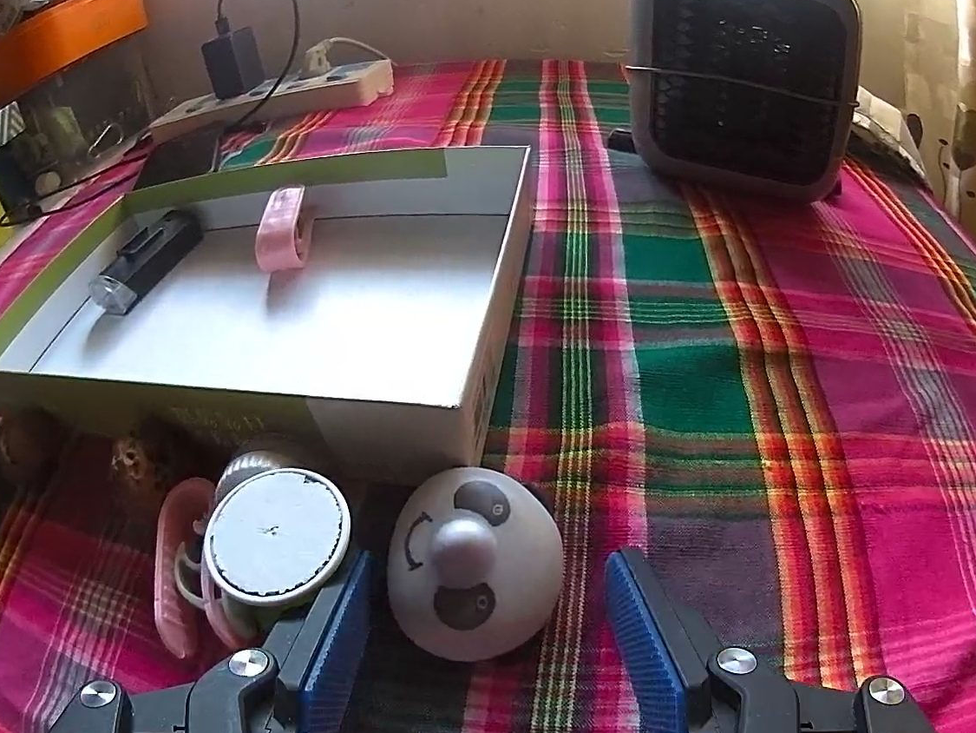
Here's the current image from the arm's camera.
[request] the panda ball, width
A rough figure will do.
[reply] 39 millimeters
